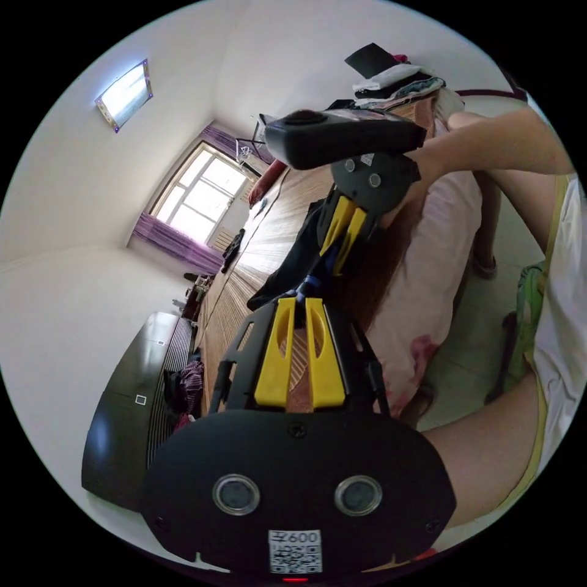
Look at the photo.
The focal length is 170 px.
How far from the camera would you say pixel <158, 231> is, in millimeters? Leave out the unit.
3620
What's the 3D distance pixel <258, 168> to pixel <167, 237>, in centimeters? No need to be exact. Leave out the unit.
305
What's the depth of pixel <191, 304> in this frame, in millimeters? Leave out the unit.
2624
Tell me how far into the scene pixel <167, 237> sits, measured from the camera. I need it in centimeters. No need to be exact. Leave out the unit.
380
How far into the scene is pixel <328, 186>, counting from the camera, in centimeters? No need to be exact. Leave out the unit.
64
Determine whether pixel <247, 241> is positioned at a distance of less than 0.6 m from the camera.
No.
